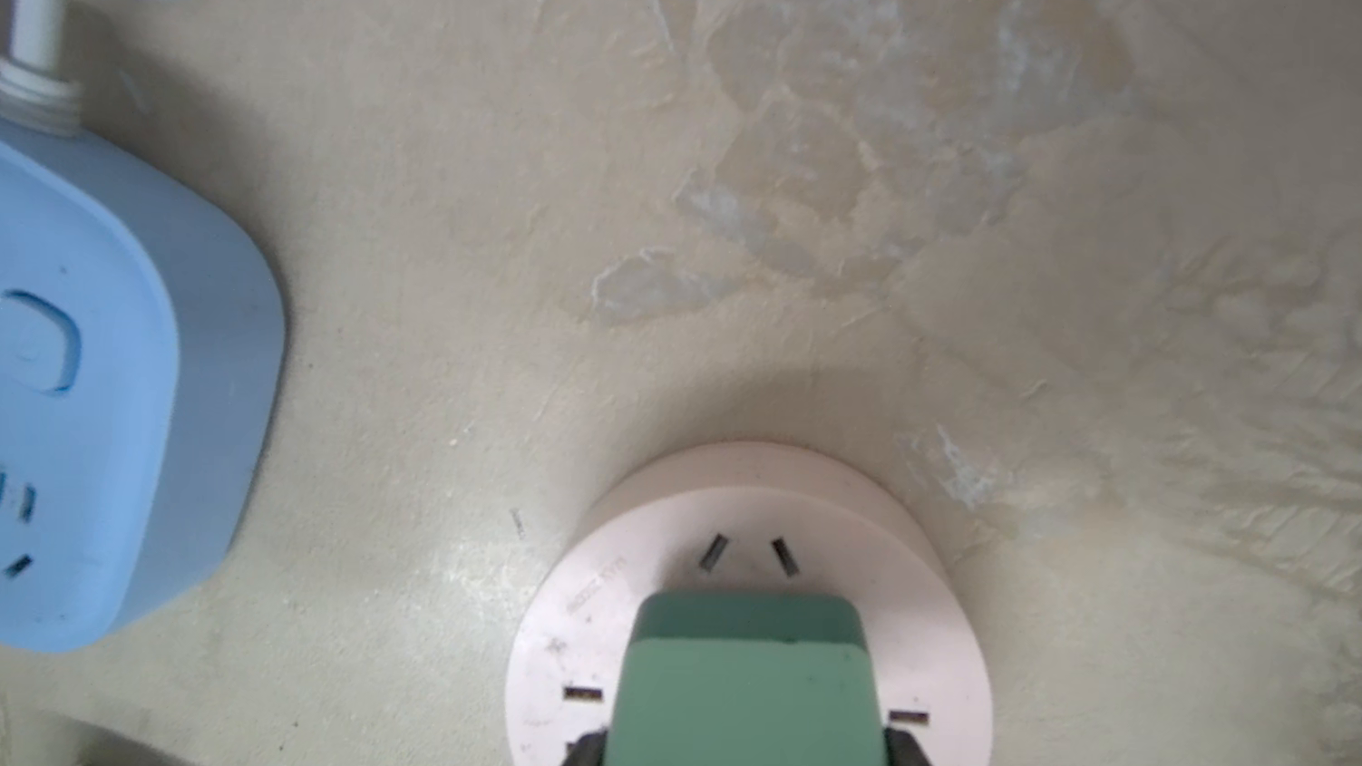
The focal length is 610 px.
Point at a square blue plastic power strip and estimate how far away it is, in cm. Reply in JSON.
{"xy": [82, 315], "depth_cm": 11.2}
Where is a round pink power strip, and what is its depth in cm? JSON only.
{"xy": [735, 515], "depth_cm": 11.6}
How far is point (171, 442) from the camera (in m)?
0.120
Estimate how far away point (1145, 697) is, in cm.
15.0
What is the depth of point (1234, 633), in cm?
14.5
